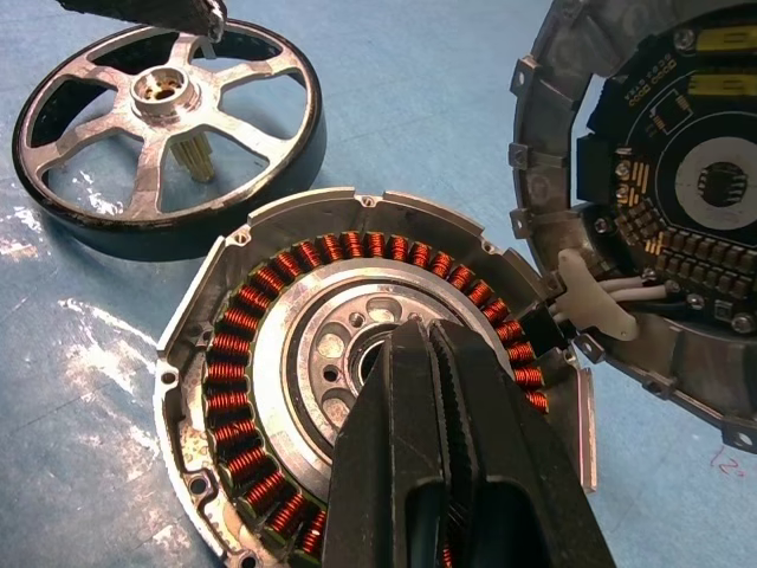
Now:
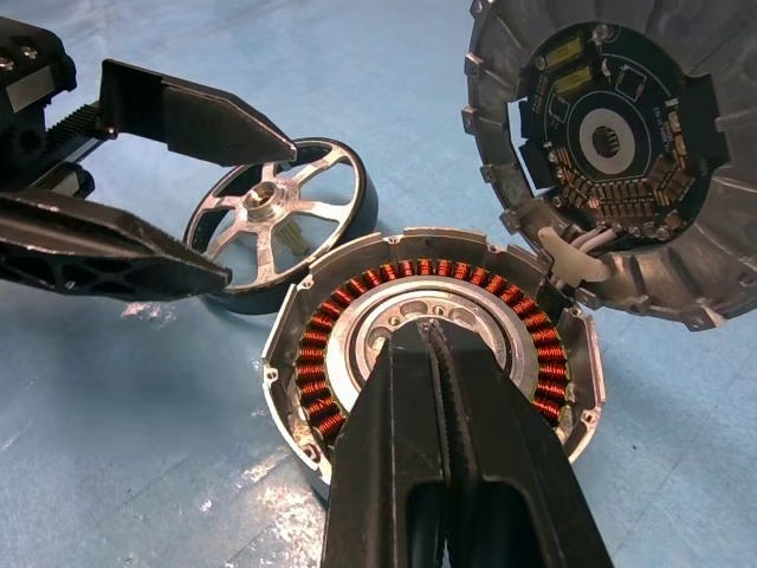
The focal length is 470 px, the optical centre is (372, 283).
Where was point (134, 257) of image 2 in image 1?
out of view
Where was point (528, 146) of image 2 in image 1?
[592, 142]
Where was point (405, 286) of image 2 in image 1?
[373, 272]
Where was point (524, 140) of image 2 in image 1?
[588, 131]
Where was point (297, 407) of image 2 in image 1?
[200, 423]
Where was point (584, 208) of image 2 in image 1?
[634, 247]
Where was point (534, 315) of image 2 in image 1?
[518, 345]
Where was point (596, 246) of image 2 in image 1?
[634, 299]
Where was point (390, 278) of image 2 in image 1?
[354, 255]
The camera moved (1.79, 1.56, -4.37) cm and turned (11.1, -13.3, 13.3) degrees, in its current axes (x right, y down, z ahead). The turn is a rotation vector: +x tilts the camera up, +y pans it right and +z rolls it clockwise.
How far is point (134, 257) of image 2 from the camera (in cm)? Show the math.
In image 1: out of view, so can't triangulate
Depth ≈ 12.0 cm
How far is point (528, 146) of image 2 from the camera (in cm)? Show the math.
In image 1: (592, 142)
Lens distortion: small
With the camera's turn undone = (592, 142) rotated by (-11.1, 13.3, -13.3) degrees = (693, 161)
Shift in x = 693 − 528 = 165 px
Pixels from centre = 693 − 372 = 321 px
Depth = (focal length × move right − pixels from centre × move ahead) / shift = (470 × 1.79 − 321 × (-4.37)) / 165 = (841.3 − (-1402.77)) / 165 = 2244.07 / 165 = 13.6 cm
